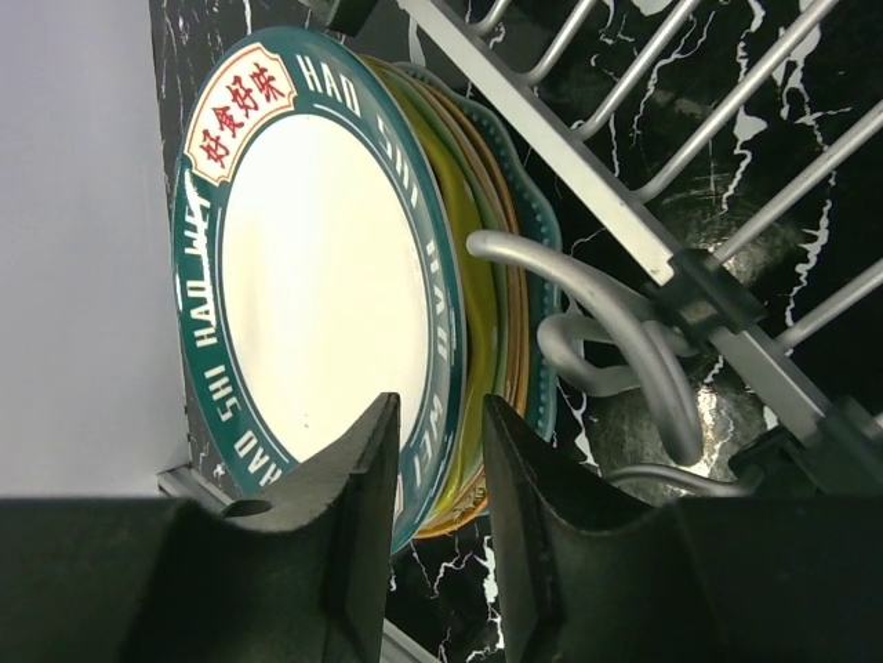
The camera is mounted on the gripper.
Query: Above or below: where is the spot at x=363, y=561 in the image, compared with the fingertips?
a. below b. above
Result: a
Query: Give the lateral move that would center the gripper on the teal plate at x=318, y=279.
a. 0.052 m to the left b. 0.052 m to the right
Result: a
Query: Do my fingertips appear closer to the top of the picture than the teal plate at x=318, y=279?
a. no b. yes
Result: a
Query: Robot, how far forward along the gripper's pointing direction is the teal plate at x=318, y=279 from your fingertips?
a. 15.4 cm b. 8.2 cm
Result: b
